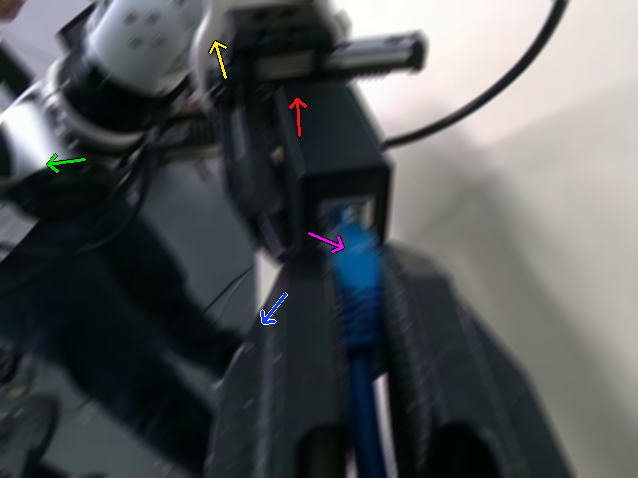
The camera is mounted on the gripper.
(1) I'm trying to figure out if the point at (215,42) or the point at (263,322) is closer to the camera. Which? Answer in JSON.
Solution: {"answer": "point at (263,322)"}
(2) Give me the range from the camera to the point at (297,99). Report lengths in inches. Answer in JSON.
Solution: {"answer_in": 5.6}
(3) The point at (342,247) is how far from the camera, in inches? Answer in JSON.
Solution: {"answer_in": 3.7}
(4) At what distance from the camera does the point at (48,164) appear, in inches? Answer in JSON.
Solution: {"answer_in": 12.0}
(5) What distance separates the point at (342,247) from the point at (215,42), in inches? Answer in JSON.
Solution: {"answer_in": 4.5}
